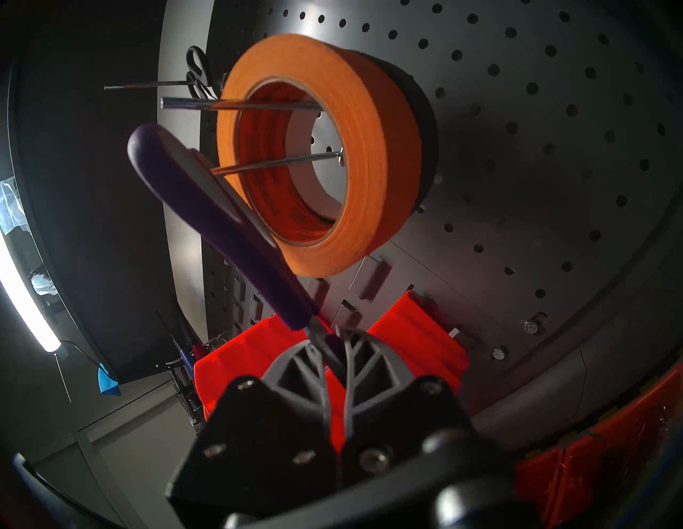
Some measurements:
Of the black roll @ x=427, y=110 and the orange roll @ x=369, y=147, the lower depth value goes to the orange roll.
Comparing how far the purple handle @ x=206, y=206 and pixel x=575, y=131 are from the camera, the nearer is the purple handle @ x=206, y=206.
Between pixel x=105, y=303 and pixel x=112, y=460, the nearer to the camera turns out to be pixel x=105, y=303.
